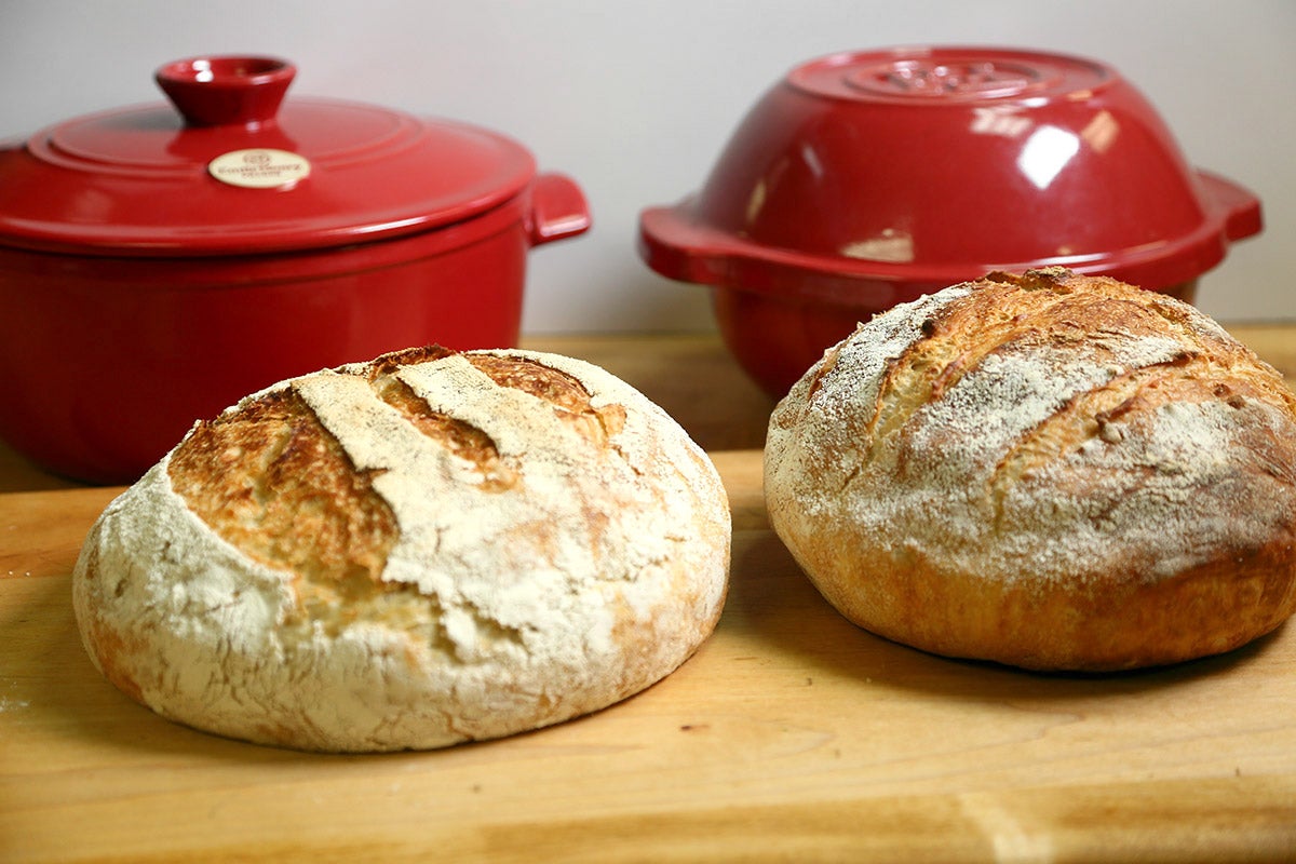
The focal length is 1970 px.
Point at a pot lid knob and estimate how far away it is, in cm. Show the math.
Position in the image: (226, 89)
Edge pixels: (158, 85), (286, 89)
Size in the image = √((286 - 158)² + (89 - 85)²) = 128 px
Real size ≈ 6.5 cm
Depth = focal length · real size / size in the image = 1970 · 6.5 / 128 = 100.0 cm
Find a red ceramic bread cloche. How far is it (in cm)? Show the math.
Position in the image: (934, 192)
Edge pixels: (639, 239), (1245, 192)
Size in the image = √((1245 - 639)² + (239 - 192)²) = 608 px
Real size ≈ 31.6 cm
Depth = focal length · real size / size in the image = 1970 · 31.6 / 608 = 102.4 cm
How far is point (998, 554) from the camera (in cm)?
80.9
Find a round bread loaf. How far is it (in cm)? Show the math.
Position in the image: (410, 556)
Edge pixels: (73, 597), (727, 509)
Size in the image = √((727 - 73)² + (597 - 509)²) = 660 px
Real size ≈ 26.9 cm
Depth = focal length · real size / size in the image = 1970 · 26.9 / 660 = 80.3 cm
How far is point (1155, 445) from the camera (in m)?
0.814
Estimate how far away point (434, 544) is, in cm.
78.9
